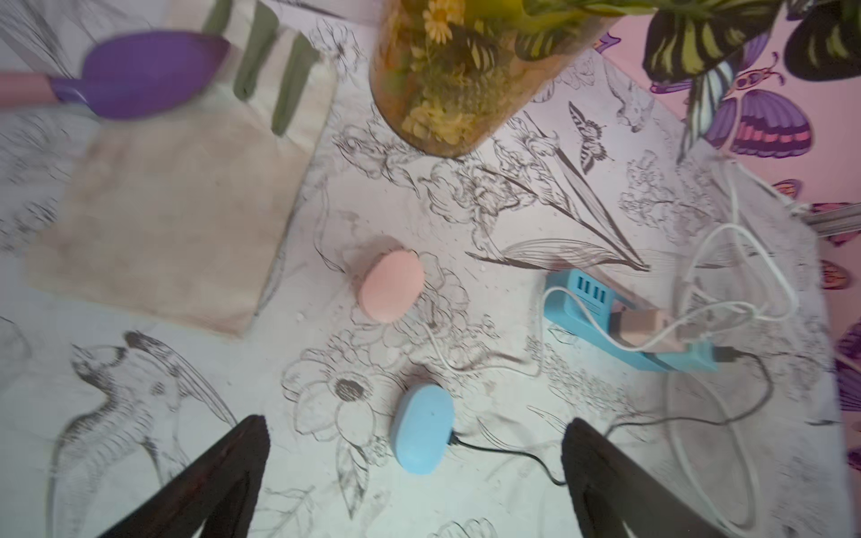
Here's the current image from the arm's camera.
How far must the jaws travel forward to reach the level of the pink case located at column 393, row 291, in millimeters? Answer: Something like 141 mm.
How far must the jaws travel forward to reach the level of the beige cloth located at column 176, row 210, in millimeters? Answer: Something like 142 mm.
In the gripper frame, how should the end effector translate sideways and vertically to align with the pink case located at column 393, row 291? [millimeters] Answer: Move the gripper 18 mm left and 38 mm down.
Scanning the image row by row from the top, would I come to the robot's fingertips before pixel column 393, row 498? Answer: Yes.
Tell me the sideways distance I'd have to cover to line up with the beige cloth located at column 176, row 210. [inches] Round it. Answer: From here, 7 in left.
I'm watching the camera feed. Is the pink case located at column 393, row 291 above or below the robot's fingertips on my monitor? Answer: In the camera image, the pink case located at column 393, row 291 is above the robot's fingertips.
